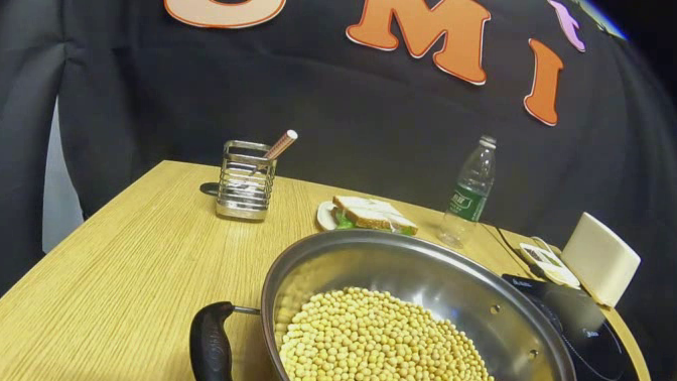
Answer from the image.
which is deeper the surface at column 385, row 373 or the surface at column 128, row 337 surface at column 385, row 373
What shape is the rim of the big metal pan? Round
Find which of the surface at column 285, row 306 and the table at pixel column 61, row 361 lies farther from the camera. surface at column 285, row 306
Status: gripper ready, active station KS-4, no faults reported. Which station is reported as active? KS-4
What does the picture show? A metal pan of yellowish beans sits by a wooden table with a sandwich, a plastic bottle and a metal holder on it, in front of a black cloth with orange letters.
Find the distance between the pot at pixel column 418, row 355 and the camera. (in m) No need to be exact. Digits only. 0.25
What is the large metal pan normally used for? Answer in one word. Cooking
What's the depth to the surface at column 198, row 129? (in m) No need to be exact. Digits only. 0.71
